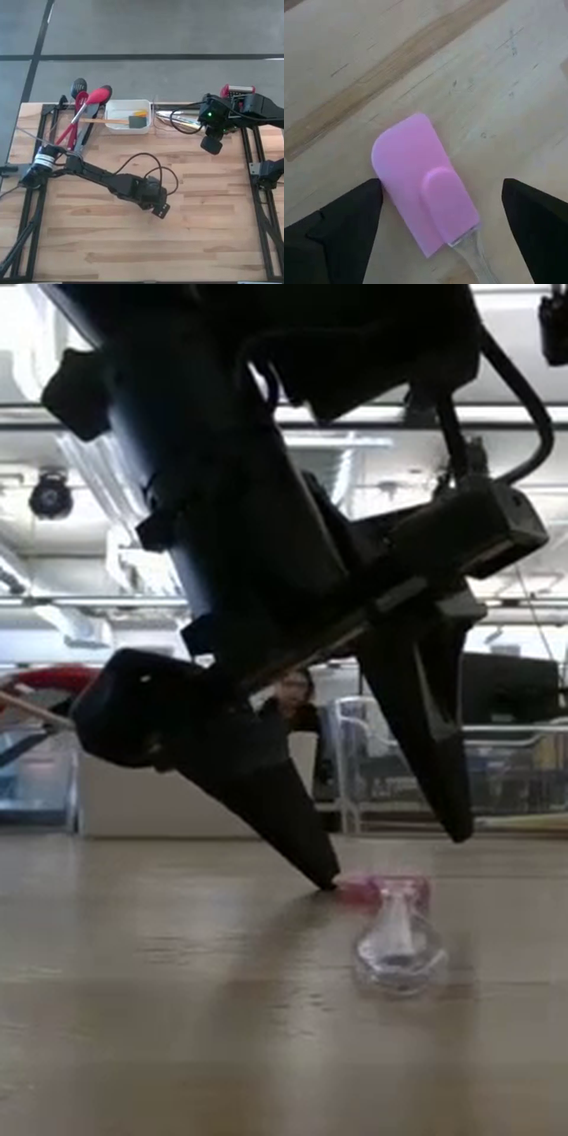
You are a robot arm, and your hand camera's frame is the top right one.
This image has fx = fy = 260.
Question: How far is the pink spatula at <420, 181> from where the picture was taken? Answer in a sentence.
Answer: Seen from the camera, the pink spatula at <420, 181> lies at a depth of 11.3 cm.

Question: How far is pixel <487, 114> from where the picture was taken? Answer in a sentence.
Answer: Seen from the camera, pixel <487, 114> lies at a depth of 12.4 cm.

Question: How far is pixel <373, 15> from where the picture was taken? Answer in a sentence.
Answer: Seen from the camera, pixel <373, 15> lies at a depth of 10.3 cm.

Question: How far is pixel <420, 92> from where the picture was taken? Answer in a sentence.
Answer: Seen from the camera, pixel <420, 92> lies at a depth of 11.3 cm.

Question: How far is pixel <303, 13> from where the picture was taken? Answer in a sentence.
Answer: Seen from the camera, pixel <303, 13> lies at a depth of 9.6 cm.

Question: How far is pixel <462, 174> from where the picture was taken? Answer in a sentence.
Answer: Seen from the camera, pixel <462, 174> lies at a depth of 12.3 cm.

